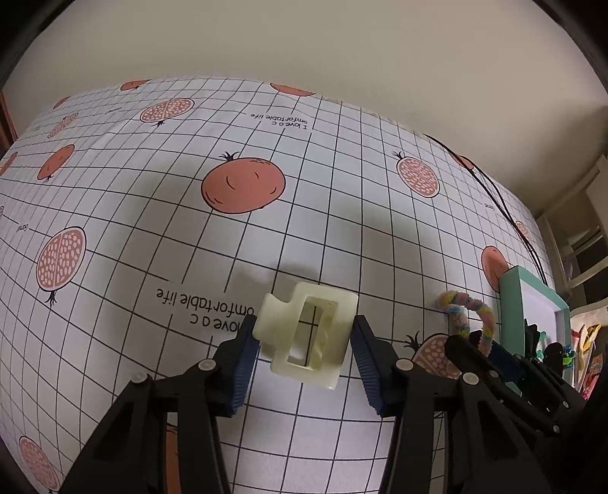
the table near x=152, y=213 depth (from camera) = 15.2 cm
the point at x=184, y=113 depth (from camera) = 21.0 cm
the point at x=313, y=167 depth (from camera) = 20.3 cm
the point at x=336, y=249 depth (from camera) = 17.0 cm
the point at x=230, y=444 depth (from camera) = 10.1 cm
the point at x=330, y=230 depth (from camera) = 17.6 cm
